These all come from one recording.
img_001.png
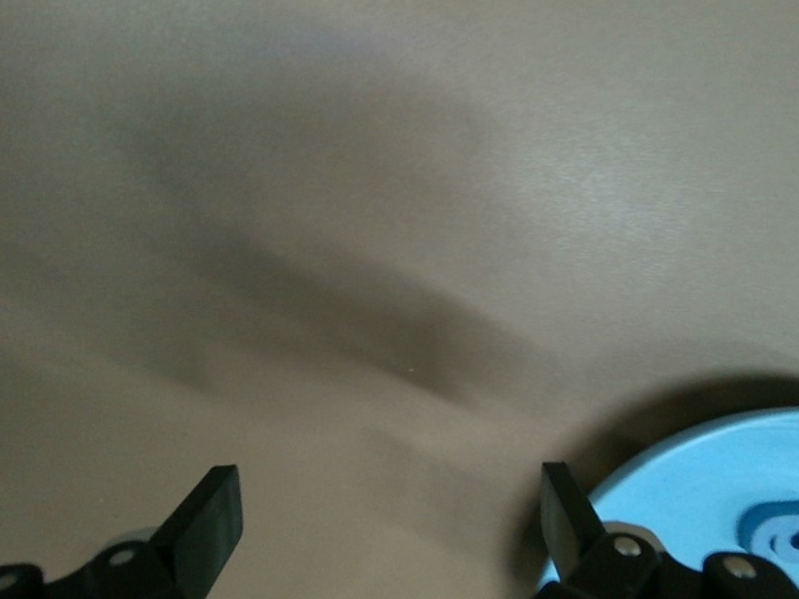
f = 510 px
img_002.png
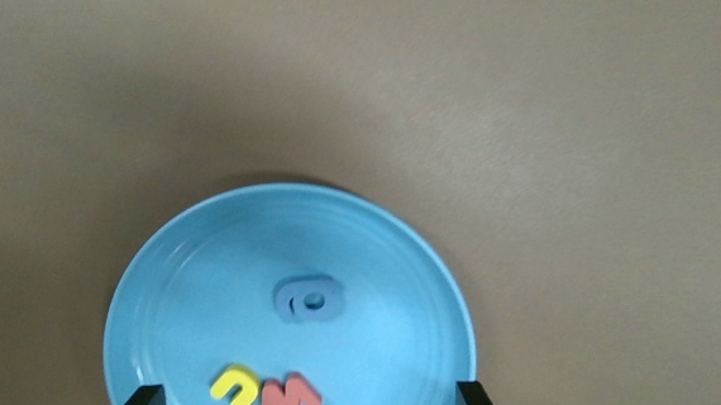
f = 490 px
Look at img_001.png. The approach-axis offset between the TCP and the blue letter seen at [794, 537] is 42 millimetres.
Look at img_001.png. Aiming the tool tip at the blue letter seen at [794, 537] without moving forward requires 167 millimetres to the right and 53 millimetres down.
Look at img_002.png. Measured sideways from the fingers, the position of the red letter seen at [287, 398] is 20 millimetres to the left.
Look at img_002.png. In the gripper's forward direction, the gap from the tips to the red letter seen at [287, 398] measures 105 millimetres.
